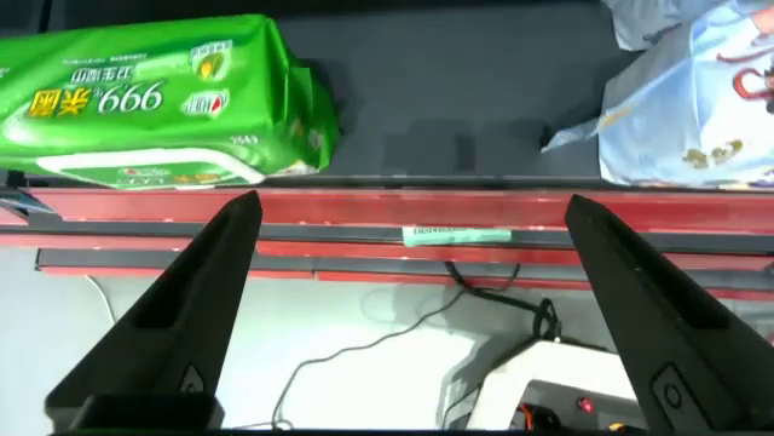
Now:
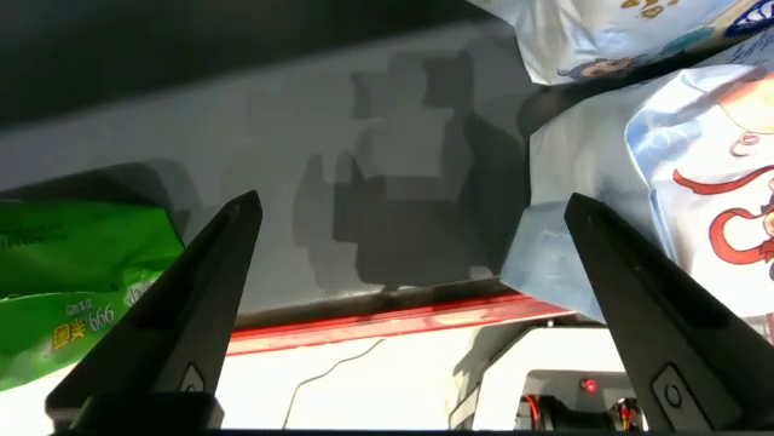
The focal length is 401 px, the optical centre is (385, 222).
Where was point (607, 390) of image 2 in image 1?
[602, 414]
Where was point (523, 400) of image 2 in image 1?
[518, 410]
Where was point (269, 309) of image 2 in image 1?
[395, 175]
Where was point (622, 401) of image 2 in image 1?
[613, 427]
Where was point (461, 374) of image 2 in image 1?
[459, 382]
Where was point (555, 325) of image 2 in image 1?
[561, 341]
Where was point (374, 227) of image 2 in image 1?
[484, 130]
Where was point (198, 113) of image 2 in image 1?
[364, 33]
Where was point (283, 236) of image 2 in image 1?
[414, 126]
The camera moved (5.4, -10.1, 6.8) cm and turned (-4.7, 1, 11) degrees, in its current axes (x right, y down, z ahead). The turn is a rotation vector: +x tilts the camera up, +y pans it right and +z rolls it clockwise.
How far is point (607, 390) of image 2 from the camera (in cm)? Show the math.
Same point in image 1: (602, 414)
Lens distortion: small
Without the rotation = (602, 414) rotated by (4.7, -1, -11) degrees = (615, 332)
Shift in y = 332 - 390 = -58 px
Pixels from centre = 332 - 222 = 110 px
Depth = (focal length × move down - pixels from centre × move ahead) / shift = (401 × (-10.1) - 110 × 6.8) / (-58) = (-4050.1 - 748) / (-58) = -4798.1 / (-58) = 82.7 cm
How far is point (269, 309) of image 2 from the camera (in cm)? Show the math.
Same point in image 1: (395, 175)
Lens distortion: small
Without the rotation = (395, 175) rotated by (4.7, -1, -11) degrees = (376, 141)
Shift in y = 141 - 309 = -168 px
Pixels from centre = 141 - 222 = -81 px
Depth = (focal length × move down - pixels from centre × move ahead) / shift = (401 × (-10.1) - (-81) × 6.8) / (-168) = (-4050.1 - (-550.8)) / (-168) = -3499.3 / (-168) = 20.8 cm
